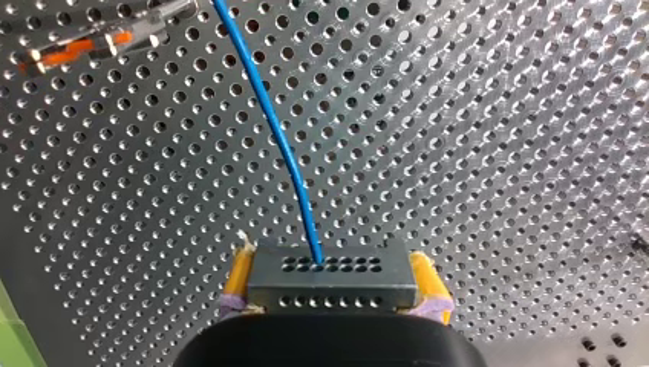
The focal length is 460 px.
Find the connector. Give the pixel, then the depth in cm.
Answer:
(332, 283), 13.9 cm

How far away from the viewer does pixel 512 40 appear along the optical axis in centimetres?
31.6

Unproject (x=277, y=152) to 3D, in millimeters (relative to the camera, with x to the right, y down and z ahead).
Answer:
(-37, -34, 348)

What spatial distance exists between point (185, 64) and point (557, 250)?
0.337m

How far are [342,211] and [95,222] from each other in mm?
199

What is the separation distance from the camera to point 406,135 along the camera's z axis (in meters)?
0.345

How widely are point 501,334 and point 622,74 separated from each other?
0.253 meters

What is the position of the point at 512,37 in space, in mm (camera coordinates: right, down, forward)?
(127, -109, 316)

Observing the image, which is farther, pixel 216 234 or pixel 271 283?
pixel 216 234

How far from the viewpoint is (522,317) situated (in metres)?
0.436

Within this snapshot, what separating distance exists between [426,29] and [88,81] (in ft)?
0.774

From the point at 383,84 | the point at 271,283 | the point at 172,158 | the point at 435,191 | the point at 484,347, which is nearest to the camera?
the point at 271,283

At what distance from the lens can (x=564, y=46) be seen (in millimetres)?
318

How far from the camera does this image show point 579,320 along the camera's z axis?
1.448ft

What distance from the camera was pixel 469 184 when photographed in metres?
0.367

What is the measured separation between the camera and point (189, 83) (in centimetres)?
32.4

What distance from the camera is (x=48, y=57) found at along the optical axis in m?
0.154

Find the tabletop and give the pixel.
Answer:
[496,153]
